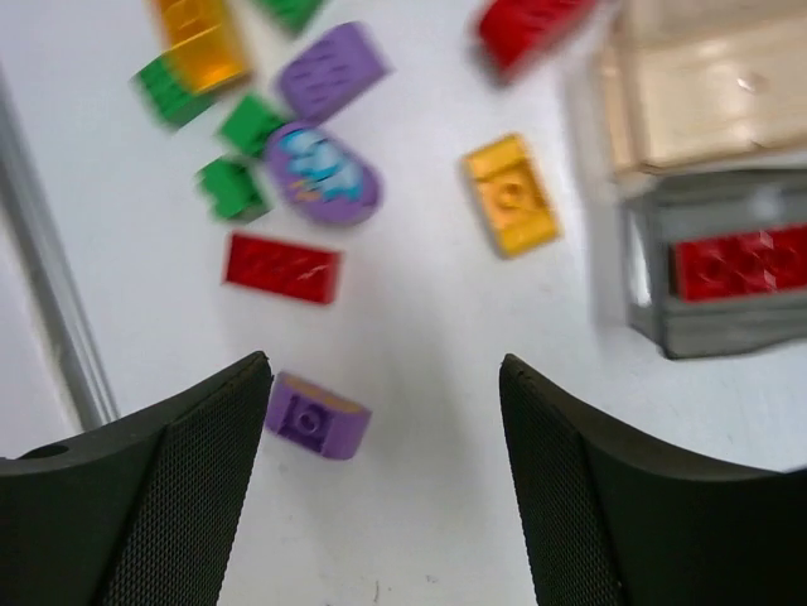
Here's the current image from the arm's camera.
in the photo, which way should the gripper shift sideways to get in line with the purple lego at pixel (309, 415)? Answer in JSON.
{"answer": "left"}
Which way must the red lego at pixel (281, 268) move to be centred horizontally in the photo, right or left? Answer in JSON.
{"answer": "right"}
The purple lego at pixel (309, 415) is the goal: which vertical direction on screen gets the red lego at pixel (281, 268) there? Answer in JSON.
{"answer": "down"}
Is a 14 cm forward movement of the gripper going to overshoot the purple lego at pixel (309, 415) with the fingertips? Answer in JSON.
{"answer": true}
